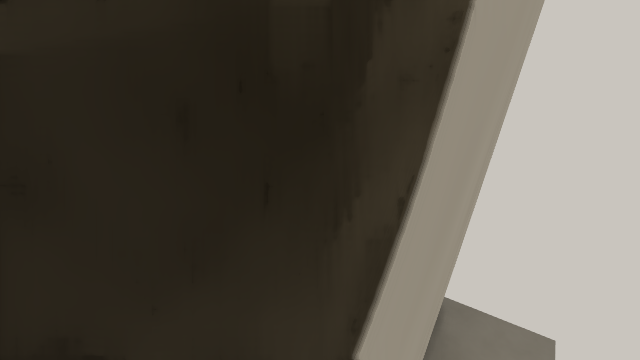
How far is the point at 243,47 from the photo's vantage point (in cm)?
17.8

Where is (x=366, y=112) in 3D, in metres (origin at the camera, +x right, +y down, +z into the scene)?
(0.038, -0.055, 0.362)

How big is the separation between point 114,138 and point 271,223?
13.4 centimetres

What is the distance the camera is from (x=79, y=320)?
14.3cm

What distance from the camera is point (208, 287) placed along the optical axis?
0.213 metres

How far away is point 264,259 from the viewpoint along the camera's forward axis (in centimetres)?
26.4

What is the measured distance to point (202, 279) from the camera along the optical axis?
0.206 metres

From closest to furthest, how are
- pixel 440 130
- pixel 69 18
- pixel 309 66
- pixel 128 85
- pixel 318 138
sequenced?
pixel 440 130 → pixel 69 18 → pixel 128 85 → pixel 309 66 → pixel 318 138

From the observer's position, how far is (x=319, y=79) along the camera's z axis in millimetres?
256

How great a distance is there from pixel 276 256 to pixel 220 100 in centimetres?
13.2

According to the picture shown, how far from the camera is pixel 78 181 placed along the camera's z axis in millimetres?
126

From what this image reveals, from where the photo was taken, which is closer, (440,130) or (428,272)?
(440,130)

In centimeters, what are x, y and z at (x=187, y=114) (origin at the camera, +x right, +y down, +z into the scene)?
(-4.8, -2.4, 16.0)

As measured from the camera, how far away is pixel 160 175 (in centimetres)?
15.7

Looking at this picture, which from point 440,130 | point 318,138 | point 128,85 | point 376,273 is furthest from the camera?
point 376,273

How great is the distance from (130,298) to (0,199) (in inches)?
2.69

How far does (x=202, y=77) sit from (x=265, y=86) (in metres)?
0.046

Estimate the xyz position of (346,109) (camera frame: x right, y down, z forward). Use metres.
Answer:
(0.019, -0.050, 0.315)

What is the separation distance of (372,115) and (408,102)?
0.133 metres

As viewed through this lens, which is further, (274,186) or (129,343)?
(274,186)

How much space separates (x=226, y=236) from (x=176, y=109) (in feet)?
0.260

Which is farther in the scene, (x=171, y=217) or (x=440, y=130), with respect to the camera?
(x=171, y=217)

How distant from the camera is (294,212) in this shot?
0.285 m
